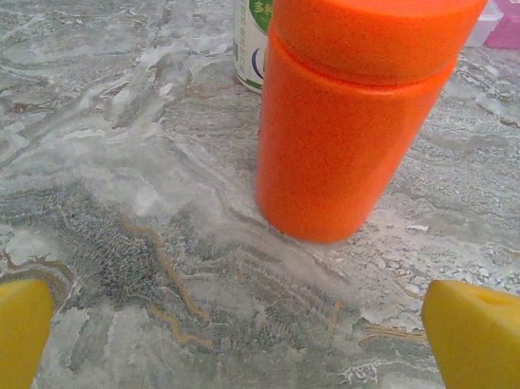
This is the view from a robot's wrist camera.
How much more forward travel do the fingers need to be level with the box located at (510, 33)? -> 17.8 centimetres
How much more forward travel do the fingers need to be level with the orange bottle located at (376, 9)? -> 1.4 centimetres
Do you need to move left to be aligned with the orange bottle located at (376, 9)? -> nope
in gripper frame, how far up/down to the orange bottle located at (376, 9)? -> 6.7 centimetres up
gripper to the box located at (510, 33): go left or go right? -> right
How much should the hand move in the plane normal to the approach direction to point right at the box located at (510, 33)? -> 17.2 centimetres right / 4.5 centimetres up
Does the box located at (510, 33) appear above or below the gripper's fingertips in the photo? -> above
